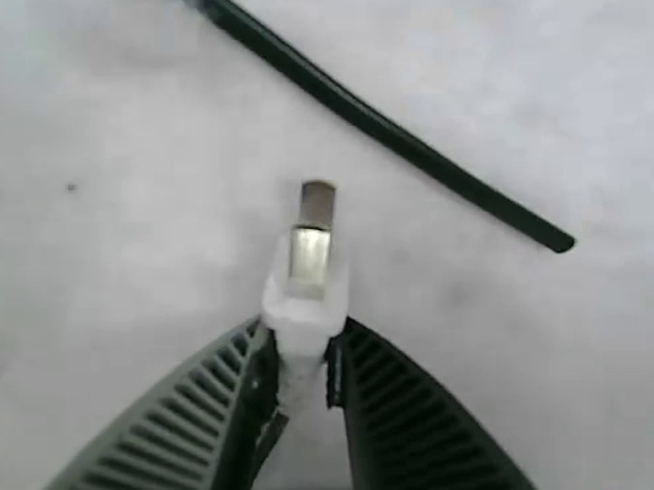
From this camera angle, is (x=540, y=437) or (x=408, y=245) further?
(x=540, y=437)

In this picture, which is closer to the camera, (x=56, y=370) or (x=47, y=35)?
(x=47, y=35)

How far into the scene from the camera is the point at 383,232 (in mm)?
110

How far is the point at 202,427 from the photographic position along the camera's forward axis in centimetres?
9.6

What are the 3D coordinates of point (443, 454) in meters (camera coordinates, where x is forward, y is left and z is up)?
(0.093, -0.017, -0.031)

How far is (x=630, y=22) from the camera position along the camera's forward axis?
91 millimetres

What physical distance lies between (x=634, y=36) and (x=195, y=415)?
9.0 centimetres

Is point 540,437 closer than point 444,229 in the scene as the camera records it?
No

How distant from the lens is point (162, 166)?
0.317ft

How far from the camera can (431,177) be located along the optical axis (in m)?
0.104

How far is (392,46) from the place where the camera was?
0.290 ft

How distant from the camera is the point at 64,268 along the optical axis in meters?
0.107

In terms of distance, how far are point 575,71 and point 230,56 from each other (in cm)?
5.3

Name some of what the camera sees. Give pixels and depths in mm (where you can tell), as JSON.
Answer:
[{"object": "black cable", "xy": [300, 64]}, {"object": "white table", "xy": [59, 237], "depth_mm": 103}, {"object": "white plug", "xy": [305, 292], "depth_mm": 111}]

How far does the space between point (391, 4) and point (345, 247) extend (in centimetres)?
4.3

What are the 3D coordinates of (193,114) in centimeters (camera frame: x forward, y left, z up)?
(9.2, 2.0, 2.0)

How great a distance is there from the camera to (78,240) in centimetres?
10.4

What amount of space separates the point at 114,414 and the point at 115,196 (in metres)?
0.056
